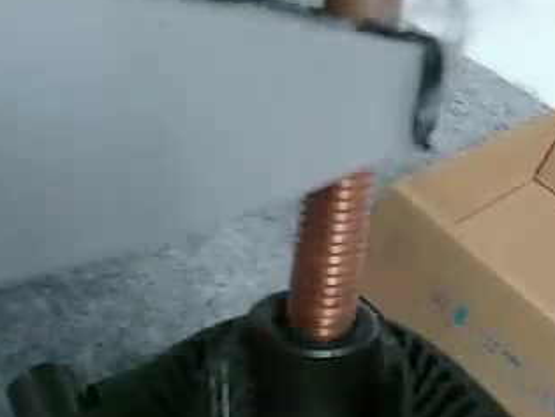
<question>For this image, is the surface at (529,62) less than 330 mm away from the camera?</question>
<answer>No</answer>
<question>What depth does the camera see the surface at (0,351) at? Tell me briefly.</question>
<answer>Somewhere near 244 mm.</answer>
<question>farther from camera: the surface at (103,349) or the surface at (300,372)? Tell me briefly.</question>
<answer>The surface at (103,349).</answer>
<question>Please tell me whether the surface at (150,252) or the surface at (524,310) is farther from the camera. Answer in a sentence.</question>
<answer>The surface at (150,252) is more distant.</answer>
<question>From the camera's point of view, is the surface at (201,273) more than 600 mm away?</question>
<answer>No</answer>
<question>Estimate, in the real 3D scene, the distance from the surface at (201,273) to the surface at (0,351). Answer in a sentence.</question>
<answer>I'd say 72 mm.</answer>
